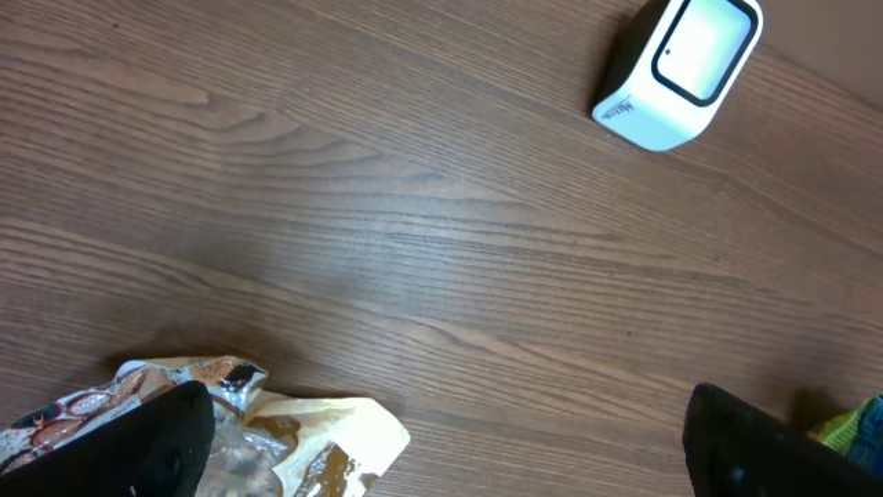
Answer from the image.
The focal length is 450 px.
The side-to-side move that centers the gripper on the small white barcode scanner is 19.7 centimetres right.
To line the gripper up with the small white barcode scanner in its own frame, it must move 6.2 centimetres up.
